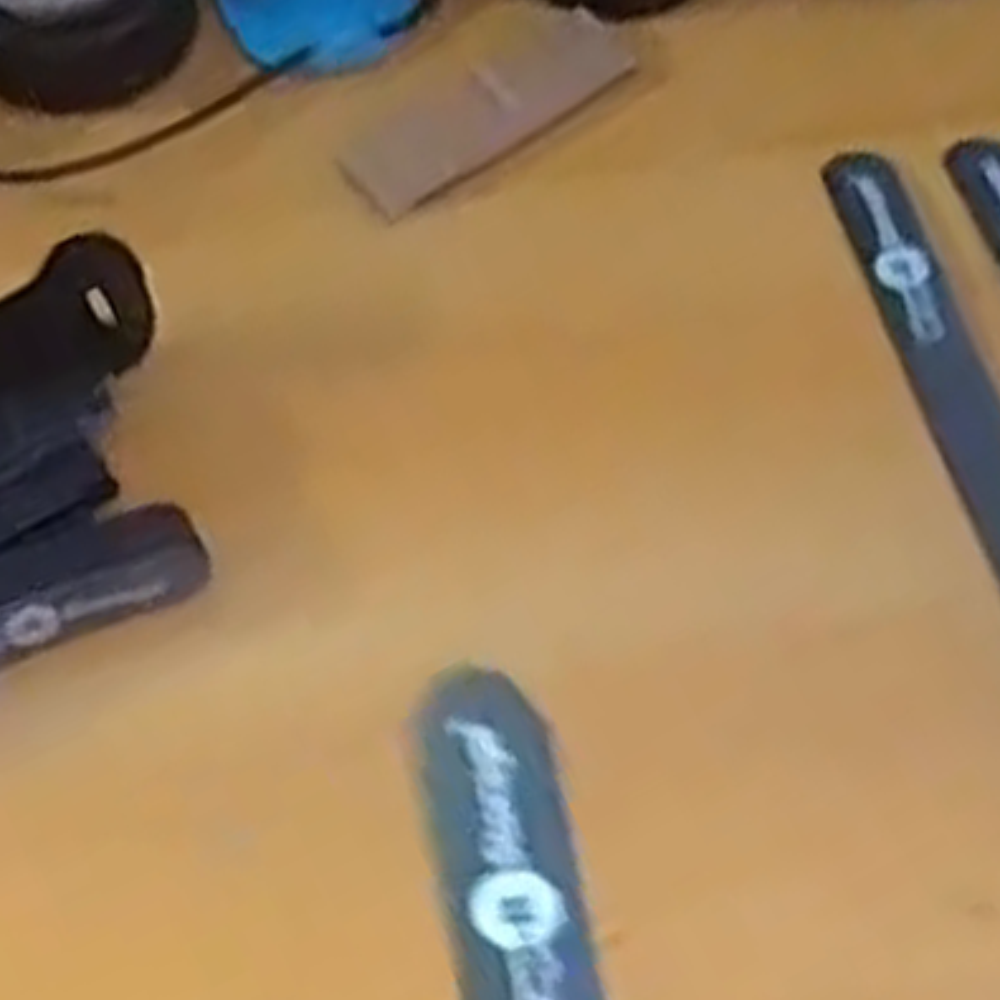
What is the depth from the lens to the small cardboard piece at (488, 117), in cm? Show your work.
Edges: (354, 188), (623, 29)
Actual size parallel to the image plane: about 8.5 cm
Size in the image = sqrt((623 - 354)^2 + (188 - 29)^2) = 312 px
Focal length: about 1970 px
Depth = focal length * actual size / size in the image = 1970 * 8.5 / 312 = 53.7 cm
